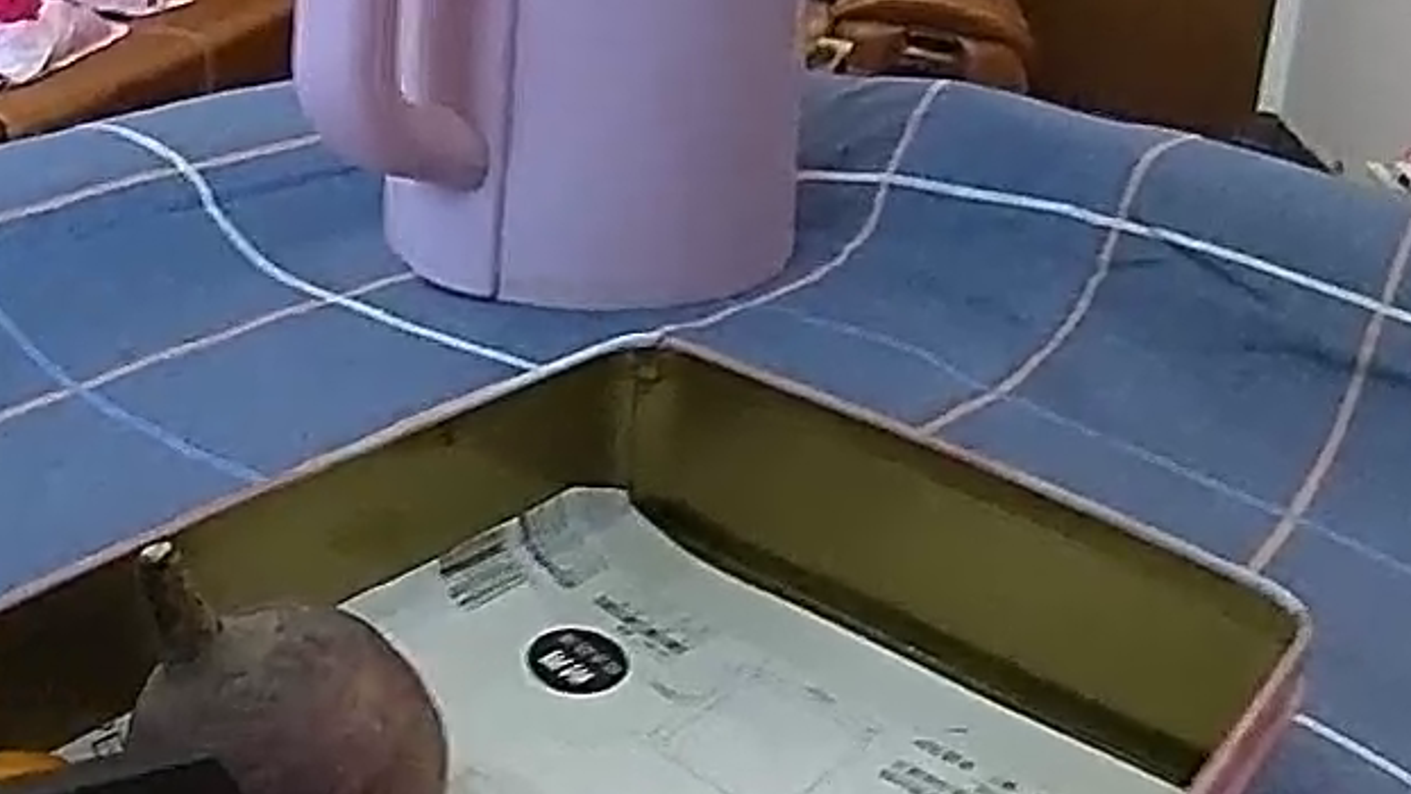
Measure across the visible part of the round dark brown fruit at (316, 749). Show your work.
True size ≈ 4.4 cm
Edge pixels: (130, 738), (445, 758)
Size in the image = sqrt((445 - 130)^2 + (758 - 738)^2) = 316 px
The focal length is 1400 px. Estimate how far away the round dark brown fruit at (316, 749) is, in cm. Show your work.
Depth = focal length * true size / size in the image = 1400 * 4.4 / 316 = 19.5 cm
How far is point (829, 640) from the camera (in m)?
0.269
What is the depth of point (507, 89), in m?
0.379
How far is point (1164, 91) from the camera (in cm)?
387.0
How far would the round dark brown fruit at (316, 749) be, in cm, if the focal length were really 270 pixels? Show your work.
Depth = focal length * true size / size in the image = 270 * 4.4 / 316 = 3.8 cm
